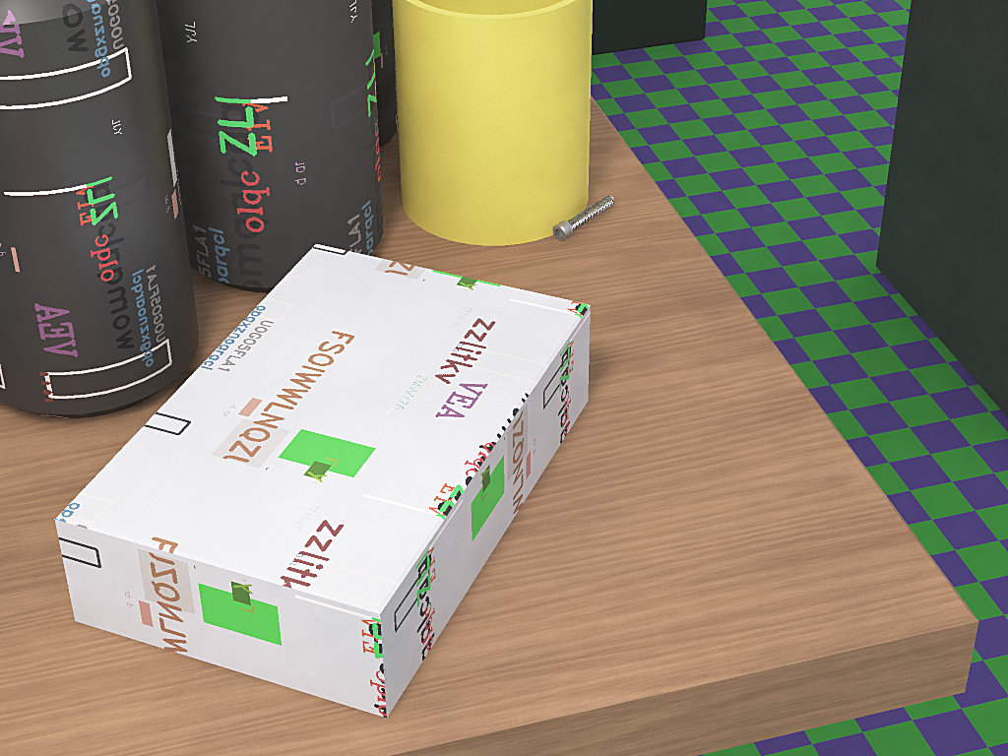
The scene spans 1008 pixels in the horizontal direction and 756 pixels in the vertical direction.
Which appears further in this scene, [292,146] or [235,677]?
[292,146]

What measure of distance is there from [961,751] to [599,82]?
4.548 feet

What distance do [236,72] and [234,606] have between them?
0.180 metres

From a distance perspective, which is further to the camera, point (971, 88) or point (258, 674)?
point (971, 88)

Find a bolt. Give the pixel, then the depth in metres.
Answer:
(581,219), 0.624 metres

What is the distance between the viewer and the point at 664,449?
0.526 metres

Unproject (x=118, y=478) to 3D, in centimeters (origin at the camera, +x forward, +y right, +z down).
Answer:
(46.0, -9.8, 2.6)

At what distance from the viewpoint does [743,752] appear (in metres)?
1.666

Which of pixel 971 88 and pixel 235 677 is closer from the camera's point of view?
pixel 235 677

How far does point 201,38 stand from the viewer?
0.538 metres

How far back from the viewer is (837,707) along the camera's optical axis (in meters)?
0.473

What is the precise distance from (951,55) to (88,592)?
1752mm

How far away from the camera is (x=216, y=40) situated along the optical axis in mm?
537

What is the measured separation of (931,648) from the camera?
47.1 cm

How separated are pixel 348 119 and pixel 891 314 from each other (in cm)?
176.2

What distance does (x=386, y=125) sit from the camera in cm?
66.3

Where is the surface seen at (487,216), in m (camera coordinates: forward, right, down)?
(0.611, -0.005, -0.055)

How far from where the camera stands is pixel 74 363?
0.522 m
